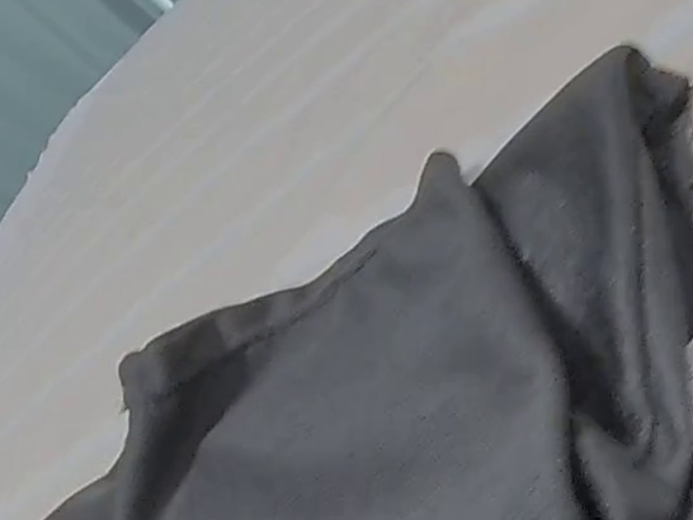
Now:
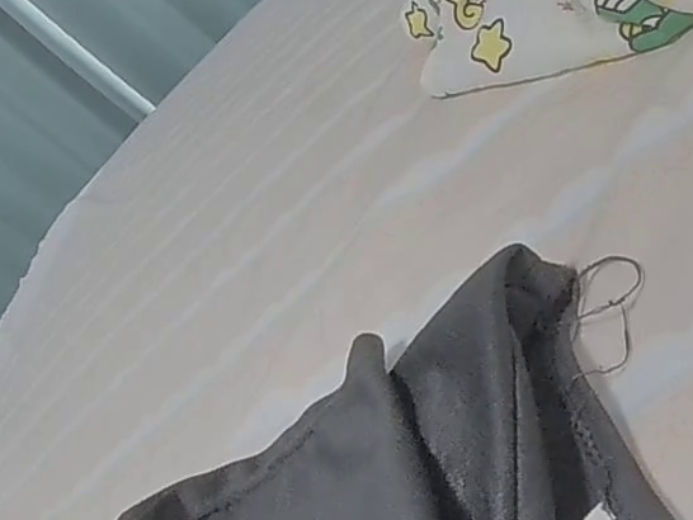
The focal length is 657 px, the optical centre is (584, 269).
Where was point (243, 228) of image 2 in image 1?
[284, 87]
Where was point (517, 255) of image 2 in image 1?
[630, 56]
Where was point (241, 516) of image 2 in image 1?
[287, 345]
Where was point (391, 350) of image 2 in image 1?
[471, 166]
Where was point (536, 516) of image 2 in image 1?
[665, 304]
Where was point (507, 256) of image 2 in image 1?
[620, 55]
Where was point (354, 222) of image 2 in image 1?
[417, 64]
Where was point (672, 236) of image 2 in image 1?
out of view
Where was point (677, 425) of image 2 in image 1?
out of view
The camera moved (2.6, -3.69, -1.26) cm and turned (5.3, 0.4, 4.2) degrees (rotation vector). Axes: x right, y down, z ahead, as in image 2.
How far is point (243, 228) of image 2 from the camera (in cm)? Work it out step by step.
Match in image 1: (284, 87)
Lens distortion: too large to triangulate
Estimated depth ≈ 39.1 cm
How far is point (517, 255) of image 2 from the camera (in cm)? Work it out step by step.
Match in image 1: (630, 56)
Lens distortion: small
Corrected for the turn = (630, 56) rotated by (-5.3, -0.4, -4.2) degrees = (611, 119)
Disparity in y = 119 - 255 = -136 px
Pixels from centre = 119 - 269 = -150 px
Depth = (focal length × move down - pixels from centre × move ahead) / disparity = (657 × (-3.69) - (-150) × (-1.26)) / (-136) = (-2424.33 - 189) / (-136) = -2613.33 / (-136) = 19.2 cm
